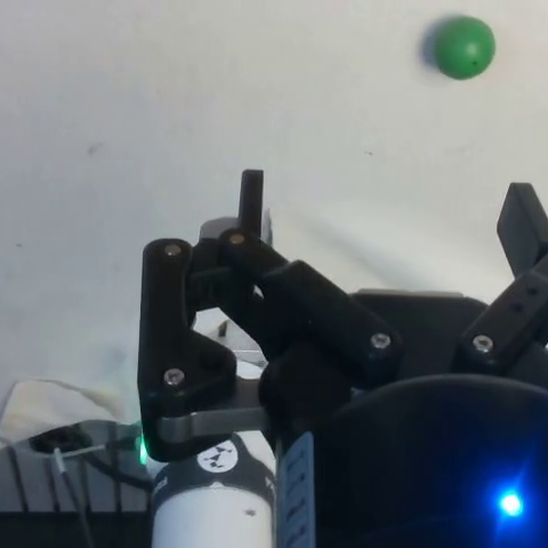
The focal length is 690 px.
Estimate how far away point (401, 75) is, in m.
0.538
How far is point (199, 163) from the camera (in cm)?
58.2
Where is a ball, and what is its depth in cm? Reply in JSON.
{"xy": [464, 47], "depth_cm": 48.8}
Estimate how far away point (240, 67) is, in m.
0.527
